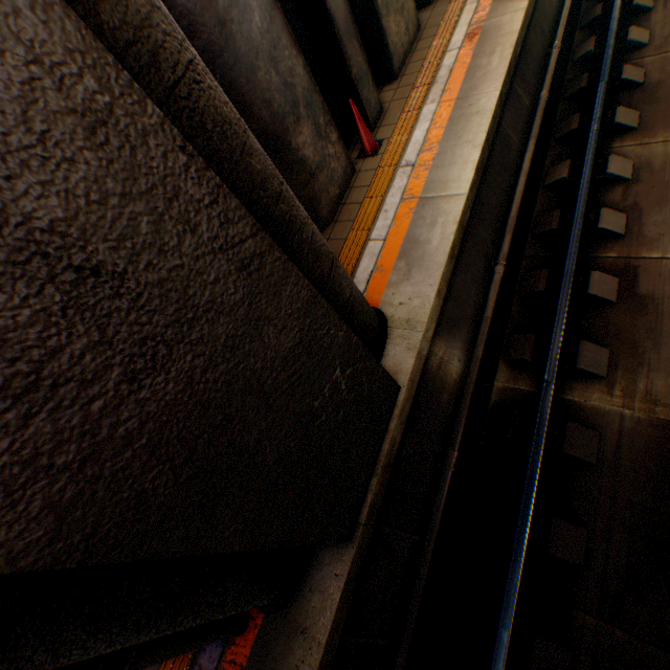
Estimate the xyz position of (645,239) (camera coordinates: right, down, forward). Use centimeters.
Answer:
(395, -122, 427)

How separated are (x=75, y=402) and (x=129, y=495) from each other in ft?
1.46

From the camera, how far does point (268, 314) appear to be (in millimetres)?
1753

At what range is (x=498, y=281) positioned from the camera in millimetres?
4621

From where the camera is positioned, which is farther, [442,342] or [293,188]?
[293,188]

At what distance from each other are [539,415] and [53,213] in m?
4.17

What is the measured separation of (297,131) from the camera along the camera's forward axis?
4293 millimetres

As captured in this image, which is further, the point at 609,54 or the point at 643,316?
the point at 609,54

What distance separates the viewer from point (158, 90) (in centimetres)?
151

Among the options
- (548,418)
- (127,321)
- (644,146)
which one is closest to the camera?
(127,321)

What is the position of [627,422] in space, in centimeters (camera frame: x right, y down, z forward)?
(309, 92, 354)

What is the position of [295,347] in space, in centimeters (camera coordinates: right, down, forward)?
(-23, 7, 198)

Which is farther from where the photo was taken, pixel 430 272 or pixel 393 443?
pixel 430 272

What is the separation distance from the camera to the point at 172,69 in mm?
1552

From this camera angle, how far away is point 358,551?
311 centimetres

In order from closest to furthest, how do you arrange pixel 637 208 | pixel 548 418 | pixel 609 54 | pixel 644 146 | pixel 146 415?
1. pixel 146 415
2. pixel 548 418
3. pixel 637 208
4. pixel 644 146
5. pixel 609 54

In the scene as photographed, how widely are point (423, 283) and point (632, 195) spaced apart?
3.36 m

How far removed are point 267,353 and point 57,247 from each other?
0.99 m

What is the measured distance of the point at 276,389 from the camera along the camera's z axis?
6.23 ft

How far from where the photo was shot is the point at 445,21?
6383 millimetres

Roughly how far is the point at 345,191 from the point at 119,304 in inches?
191

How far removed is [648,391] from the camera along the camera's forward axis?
3576 mm

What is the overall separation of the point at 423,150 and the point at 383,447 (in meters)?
4.34
